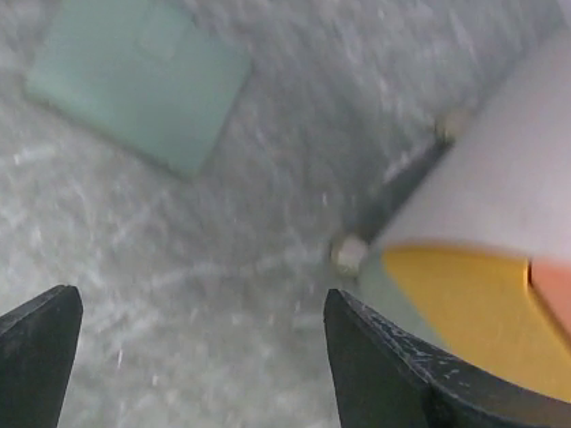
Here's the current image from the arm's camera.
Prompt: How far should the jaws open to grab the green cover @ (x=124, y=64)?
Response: 11.1 cm.

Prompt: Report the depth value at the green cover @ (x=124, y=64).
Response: 30.8 cm.

